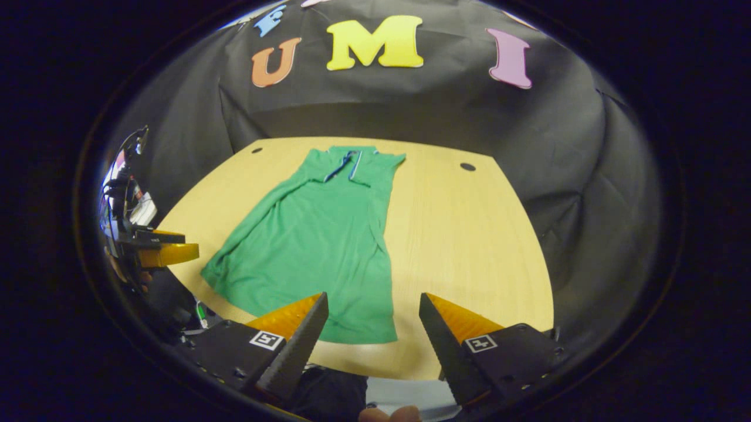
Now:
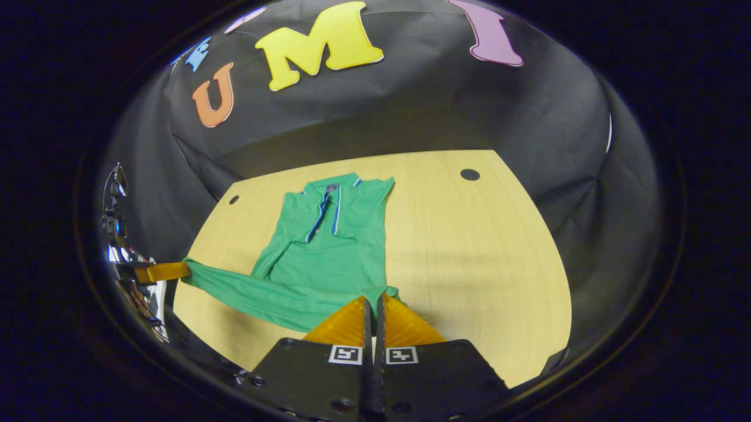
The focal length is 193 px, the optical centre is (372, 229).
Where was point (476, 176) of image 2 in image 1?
[473, 169]
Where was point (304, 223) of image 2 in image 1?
[324, 169]
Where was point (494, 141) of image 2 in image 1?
[494, 149]
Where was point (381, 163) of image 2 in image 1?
[397, 145]
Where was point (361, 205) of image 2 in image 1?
[376, 166]
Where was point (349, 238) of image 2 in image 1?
[362, 184]
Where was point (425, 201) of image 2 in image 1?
[426, 173]
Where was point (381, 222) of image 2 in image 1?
[388, 177]
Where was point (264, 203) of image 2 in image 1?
[283, 157]
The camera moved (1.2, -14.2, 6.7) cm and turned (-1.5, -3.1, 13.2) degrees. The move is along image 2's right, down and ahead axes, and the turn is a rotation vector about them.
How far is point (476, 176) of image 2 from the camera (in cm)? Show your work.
Match in image 1: (473, 169)
Lens distortion: too large to triangulate
Depth ≈ 41.8 cm
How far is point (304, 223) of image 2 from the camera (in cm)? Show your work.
Match in image 1: (324, 169)
Lens distortion: too large to triangulate
Depth ≈ 40.6 cm
